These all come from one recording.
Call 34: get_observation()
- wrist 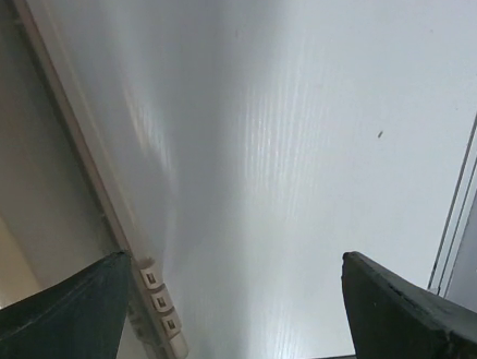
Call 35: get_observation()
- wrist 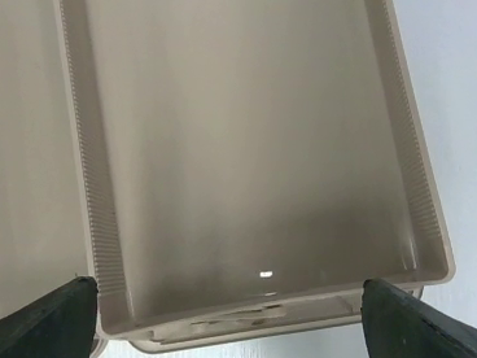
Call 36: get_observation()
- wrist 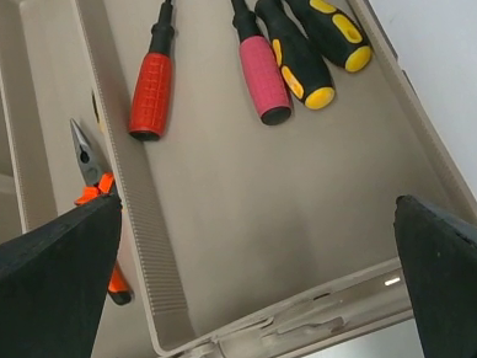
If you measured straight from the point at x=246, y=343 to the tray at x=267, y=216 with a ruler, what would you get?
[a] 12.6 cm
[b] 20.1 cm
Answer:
[a]
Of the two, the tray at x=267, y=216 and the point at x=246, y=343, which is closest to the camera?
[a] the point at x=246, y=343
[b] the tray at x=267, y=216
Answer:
[b]
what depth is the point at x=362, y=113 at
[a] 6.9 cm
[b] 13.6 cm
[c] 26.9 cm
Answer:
[c]
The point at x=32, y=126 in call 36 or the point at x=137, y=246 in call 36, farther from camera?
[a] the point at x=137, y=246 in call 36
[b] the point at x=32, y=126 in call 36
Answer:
[b]
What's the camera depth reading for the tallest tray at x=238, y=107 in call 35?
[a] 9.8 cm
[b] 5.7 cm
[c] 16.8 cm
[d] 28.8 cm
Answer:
[d]
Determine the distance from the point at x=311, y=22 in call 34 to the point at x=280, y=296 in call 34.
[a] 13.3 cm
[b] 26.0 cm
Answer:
[b]
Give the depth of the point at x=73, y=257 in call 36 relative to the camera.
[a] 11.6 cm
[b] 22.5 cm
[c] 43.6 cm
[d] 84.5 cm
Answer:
[a]
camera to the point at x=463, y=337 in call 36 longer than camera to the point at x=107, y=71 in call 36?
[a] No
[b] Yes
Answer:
[a]
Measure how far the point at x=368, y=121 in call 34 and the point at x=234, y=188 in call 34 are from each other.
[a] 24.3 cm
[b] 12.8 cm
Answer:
[b]
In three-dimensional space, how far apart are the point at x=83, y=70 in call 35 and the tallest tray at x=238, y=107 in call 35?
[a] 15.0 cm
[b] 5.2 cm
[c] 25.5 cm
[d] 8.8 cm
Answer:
[d]
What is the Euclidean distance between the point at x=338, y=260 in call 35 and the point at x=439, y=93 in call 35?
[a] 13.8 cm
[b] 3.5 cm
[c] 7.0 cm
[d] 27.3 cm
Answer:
[d]
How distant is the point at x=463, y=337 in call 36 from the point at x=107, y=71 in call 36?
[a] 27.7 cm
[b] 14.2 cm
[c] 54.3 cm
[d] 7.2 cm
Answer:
[a]
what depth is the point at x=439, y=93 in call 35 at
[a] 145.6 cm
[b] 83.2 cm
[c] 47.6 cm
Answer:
[c]
